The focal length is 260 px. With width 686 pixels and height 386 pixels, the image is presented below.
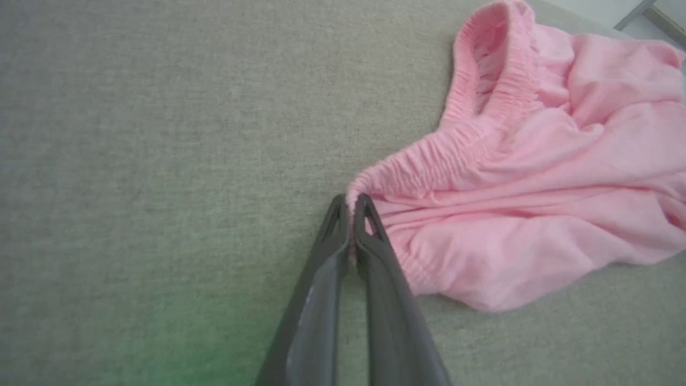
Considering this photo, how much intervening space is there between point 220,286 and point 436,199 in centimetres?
9.2

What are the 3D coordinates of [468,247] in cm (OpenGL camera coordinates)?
(5.0, -2.6, -10.3)

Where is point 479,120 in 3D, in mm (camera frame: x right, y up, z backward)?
(70, 31, -131)

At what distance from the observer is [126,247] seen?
0.08 meters

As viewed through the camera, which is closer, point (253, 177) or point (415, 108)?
point (253, 177)

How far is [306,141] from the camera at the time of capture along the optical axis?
0.12 metres

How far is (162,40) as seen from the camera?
0.397ft

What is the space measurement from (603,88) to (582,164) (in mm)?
67

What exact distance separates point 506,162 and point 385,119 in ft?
0.20

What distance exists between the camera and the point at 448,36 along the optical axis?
0.615 feet

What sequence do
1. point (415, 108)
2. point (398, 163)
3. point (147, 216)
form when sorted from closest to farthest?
point (147, 216)
point (398, 163)
point (415, 108)

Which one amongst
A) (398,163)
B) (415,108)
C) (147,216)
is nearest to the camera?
(147,216)

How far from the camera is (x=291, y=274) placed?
9.4 cm

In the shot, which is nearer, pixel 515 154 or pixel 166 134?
pixel 166 134

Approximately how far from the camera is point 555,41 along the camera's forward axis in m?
0.18

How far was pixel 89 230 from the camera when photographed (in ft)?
0.27

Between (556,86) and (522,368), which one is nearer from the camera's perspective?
(522,368)

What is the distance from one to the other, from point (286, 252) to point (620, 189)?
0.17 metres

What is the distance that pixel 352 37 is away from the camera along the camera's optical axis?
0.16m

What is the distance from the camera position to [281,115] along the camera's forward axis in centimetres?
12.0

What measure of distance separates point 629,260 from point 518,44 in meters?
0.13

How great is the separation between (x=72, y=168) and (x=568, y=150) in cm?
21.0

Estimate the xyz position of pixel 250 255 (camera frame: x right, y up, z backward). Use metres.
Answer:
(-0.032, -0.026, -0.093)
